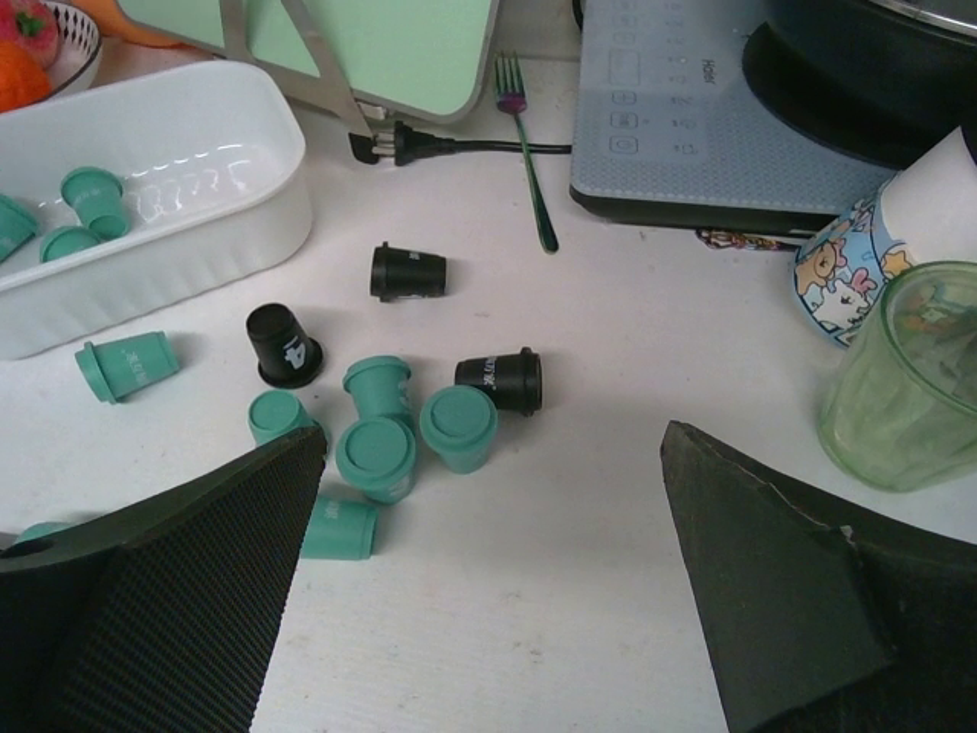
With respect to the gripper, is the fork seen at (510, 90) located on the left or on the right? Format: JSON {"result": "right"}
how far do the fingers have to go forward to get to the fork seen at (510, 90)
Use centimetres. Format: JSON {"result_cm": 40.0}
